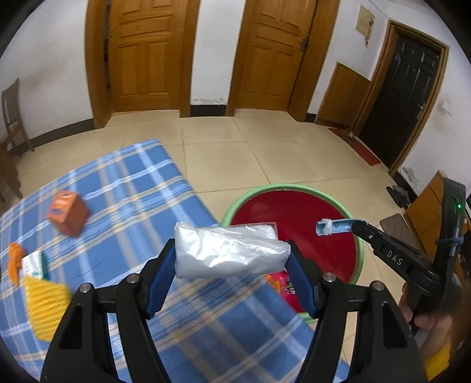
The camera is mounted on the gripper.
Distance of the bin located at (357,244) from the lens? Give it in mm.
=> Somewhere near 248 mm.
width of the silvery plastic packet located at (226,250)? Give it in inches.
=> About 1.3 in across.
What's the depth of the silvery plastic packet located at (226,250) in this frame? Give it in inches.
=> About 4.1 in.
